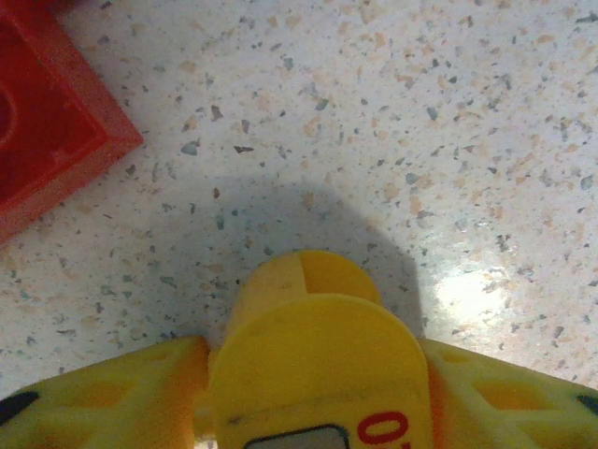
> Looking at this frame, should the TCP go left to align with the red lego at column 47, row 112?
yep
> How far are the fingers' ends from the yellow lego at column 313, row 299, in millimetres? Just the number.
39
